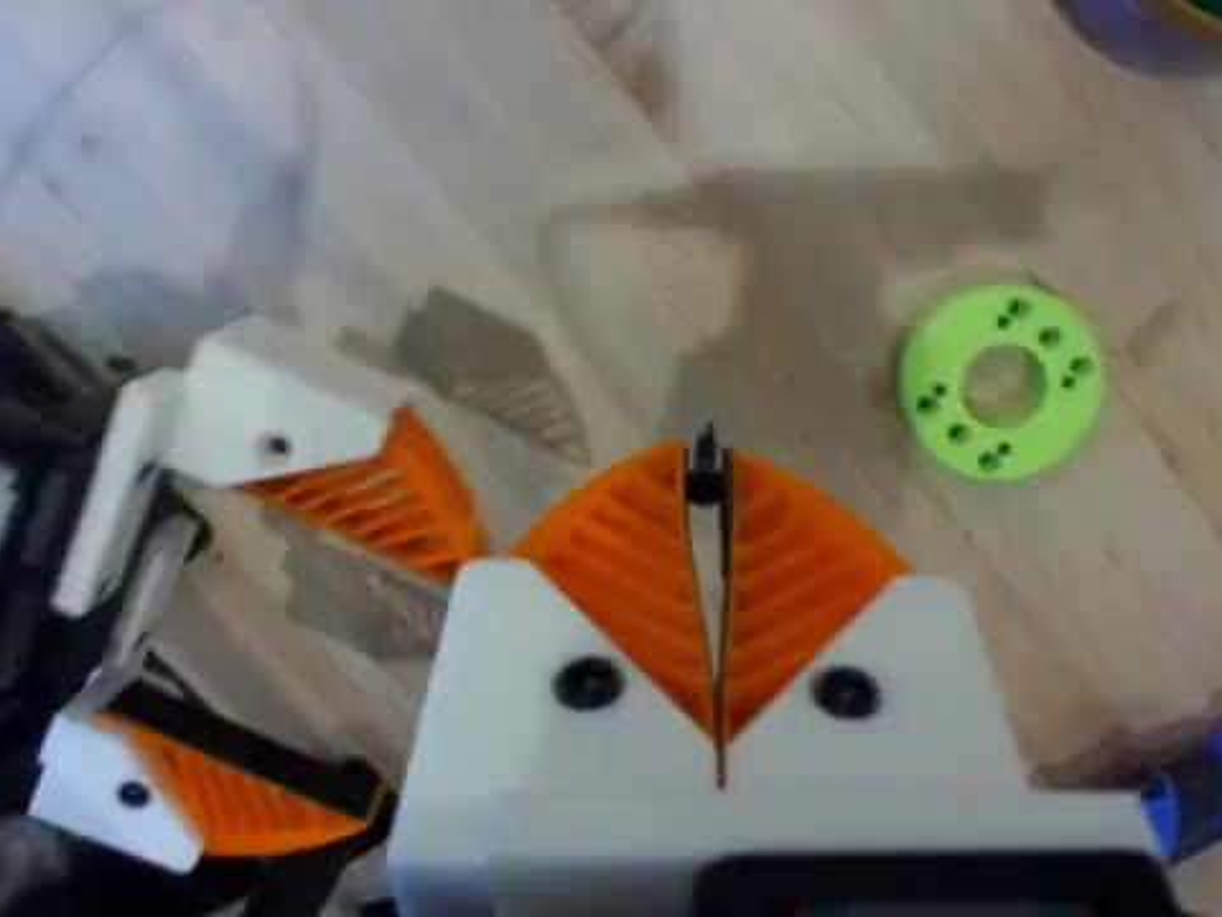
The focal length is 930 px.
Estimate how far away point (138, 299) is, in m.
0.425
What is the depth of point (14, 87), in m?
0.404
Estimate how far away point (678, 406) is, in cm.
43.3
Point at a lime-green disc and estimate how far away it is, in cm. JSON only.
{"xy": [989, 317], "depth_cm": 40.2}
